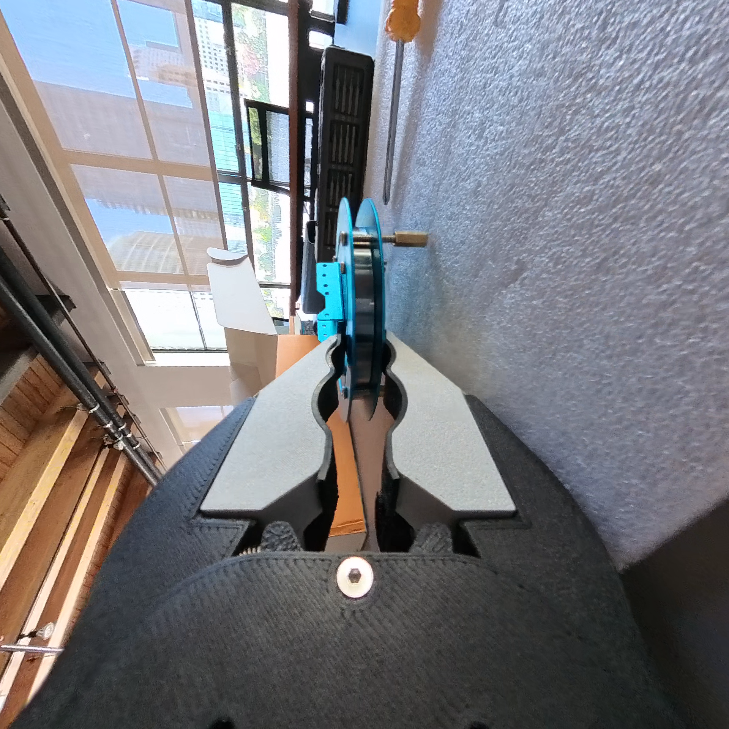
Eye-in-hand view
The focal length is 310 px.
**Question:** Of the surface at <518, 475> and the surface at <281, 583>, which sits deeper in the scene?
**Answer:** the surface at <518, 475>

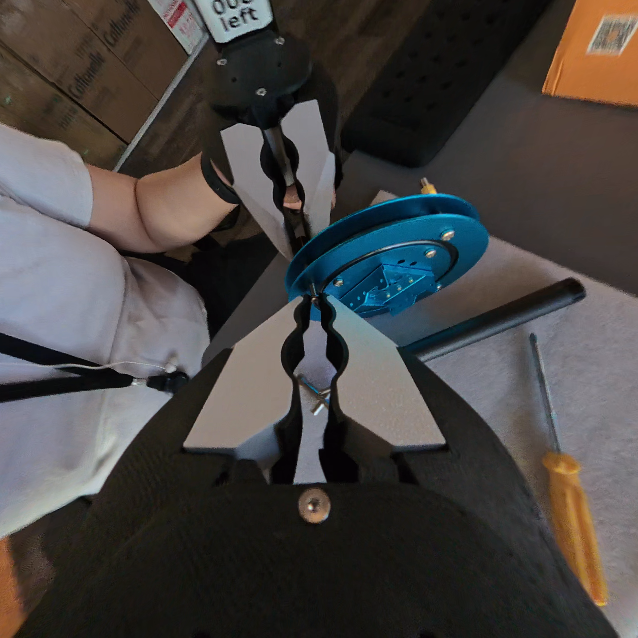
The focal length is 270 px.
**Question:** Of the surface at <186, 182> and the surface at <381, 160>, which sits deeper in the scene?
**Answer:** the surface at <186, 182>

